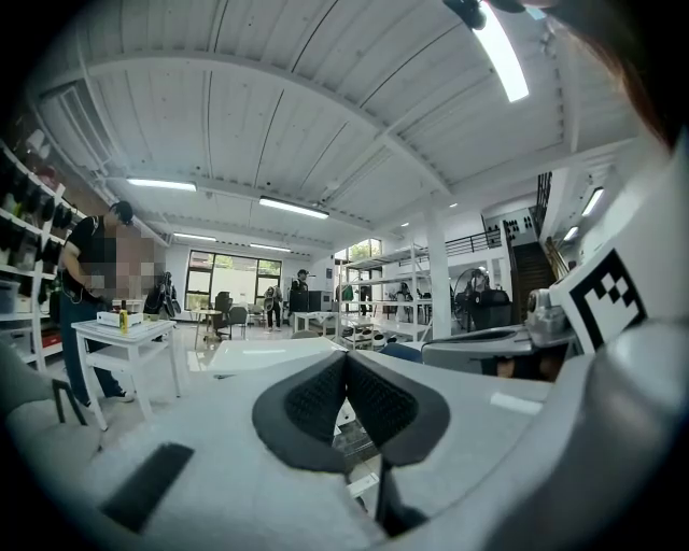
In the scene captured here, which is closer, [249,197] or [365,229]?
[249,197]

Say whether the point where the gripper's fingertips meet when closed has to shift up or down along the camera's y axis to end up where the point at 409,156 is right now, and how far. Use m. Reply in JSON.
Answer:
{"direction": "up", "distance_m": 1.368}

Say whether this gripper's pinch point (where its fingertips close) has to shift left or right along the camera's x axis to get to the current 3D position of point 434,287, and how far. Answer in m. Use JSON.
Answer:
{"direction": "right", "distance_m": 1.425}

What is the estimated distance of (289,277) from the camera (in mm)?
5060

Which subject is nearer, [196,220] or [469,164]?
[469,164]

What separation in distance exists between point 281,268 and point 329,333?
257.0cm

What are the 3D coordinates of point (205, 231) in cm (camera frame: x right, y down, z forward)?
(-368.4, -100.2, 347.2)

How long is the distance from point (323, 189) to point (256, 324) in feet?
14.361

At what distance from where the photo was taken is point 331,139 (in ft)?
5.342

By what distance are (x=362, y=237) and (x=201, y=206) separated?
386.6 cm

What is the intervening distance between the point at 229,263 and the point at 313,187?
3.722 meters

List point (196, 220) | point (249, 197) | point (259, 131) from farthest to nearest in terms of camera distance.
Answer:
point (196, 220) → point (249, 197) → point (259, 131)

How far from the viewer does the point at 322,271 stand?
5537 millimetres

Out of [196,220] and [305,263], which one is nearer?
[196,220]

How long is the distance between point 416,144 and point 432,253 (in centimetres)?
164.7

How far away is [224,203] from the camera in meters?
2.737

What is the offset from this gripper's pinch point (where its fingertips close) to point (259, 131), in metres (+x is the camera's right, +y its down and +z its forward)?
(-0.983, -1.652, 1.304)

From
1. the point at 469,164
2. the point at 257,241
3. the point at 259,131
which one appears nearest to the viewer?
the point at 259,131

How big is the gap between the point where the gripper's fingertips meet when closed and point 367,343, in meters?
2.848

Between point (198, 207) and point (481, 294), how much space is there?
5.025m

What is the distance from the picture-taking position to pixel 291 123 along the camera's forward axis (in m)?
1.369

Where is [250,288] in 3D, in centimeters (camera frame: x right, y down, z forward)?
(-289.4, 59.5, 458.2)

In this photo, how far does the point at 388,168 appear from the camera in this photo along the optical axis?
2.083 metres

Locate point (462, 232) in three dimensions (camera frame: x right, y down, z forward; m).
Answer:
(5.692, -1.775, 6.745)

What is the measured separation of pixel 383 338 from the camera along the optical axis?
2.653m

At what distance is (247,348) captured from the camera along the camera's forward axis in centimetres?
46.1

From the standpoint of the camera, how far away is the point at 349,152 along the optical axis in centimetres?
183.2
